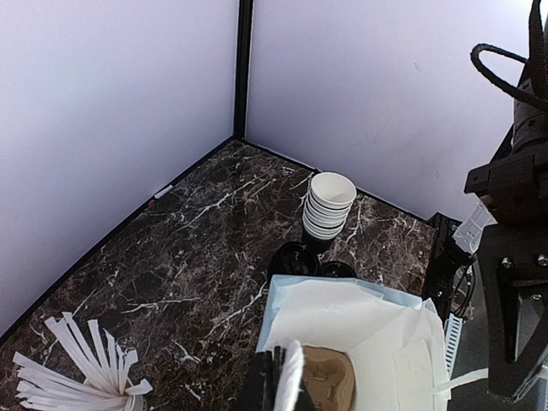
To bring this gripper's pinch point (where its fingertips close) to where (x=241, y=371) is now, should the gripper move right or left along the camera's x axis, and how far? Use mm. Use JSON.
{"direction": "left", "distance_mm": 49}

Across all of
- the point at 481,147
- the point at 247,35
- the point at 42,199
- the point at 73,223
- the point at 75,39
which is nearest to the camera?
the point at 75,39

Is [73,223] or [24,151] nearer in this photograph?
[24,151]

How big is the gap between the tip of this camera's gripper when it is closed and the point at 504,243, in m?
0.12

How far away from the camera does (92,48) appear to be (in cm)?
43.1

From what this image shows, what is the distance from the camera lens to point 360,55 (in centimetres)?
67.2

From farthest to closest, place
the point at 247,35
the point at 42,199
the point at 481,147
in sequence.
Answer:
the point at 247,35 → the point at 481,147 → the point at 42,199

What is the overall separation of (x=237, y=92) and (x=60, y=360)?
90.2 cm

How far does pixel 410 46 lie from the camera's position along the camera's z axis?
0.59 metres

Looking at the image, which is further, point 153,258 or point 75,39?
point 153,258

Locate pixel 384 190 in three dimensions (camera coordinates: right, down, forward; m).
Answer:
(0.372, -0.052, 0.883)

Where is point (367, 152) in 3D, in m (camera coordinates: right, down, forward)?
(0.303, -0.162, 0.838)

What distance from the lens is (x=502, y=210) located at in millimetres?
114

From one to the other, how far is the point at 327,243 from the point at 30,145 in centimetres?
62.0

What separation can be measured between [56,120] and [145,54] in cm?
24.2

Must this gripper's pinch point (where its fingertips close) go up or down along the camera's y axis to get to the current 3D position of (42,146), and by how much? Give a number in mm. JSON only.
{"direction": "up", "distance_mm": 166}

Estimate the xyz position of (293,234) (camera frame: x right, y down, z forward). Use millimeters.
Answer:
(64, 67, 713)

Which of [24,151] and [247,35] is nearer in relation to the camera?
[24,151]

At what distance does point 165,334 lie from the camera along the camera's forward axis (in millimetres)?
507

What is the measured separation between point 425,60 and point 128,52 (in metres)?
0.68

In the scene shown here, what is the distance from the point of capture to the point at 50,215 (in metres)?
0.50

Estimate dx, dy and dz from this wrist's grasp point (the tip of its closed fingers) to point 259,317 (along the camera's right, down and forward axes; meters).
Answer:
(-0.018, 0.164, 0.462)

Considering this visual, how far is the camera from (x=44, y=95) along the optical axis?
1.278 ft

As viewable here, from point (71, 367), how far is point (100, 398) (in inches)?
7.10

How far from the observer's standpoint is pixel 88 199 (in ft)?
1.92

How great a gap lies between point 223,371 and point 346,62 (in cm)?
78.0

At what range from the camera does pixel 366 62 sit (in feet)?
2.21
